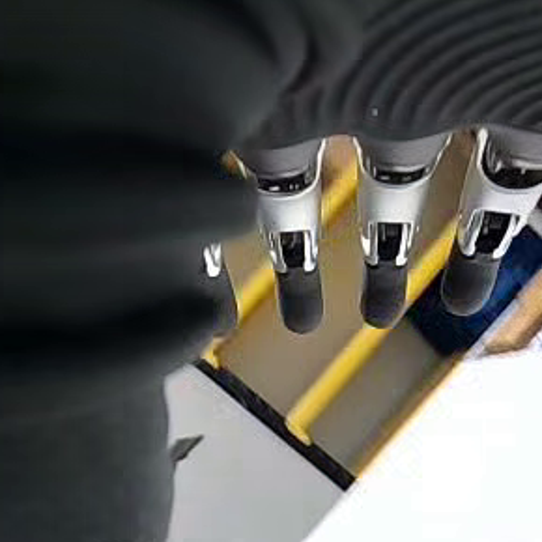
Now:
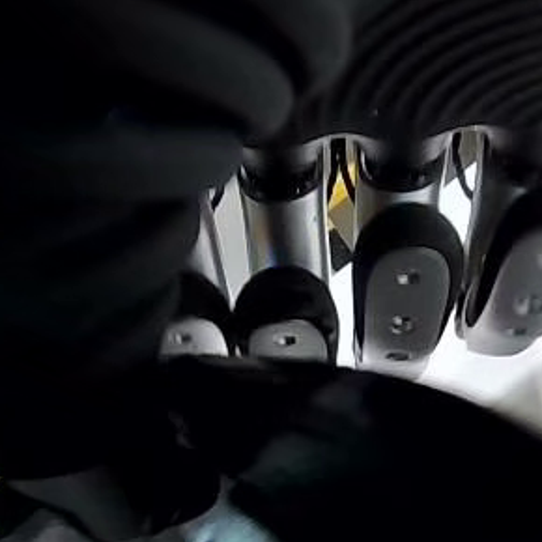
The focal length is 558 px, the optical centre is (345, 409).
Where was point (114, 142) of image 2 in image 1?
on the gripper
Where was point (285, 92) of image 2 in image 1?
on the gripper
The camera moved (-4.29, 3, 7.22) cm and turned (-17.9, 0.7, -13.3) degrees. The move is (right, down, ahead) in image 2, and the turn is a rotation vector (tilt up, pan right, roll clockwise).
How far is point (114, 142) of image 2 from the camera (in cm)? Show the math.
Match in image 1: it moves with the camera, so can't triangulate
Depth ≈ 5.8 cm
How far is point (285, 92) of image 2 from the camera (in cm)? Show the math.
Match in image 1: it moves with the camera, so can't triangulate
Depth ≈ 6.3 cm
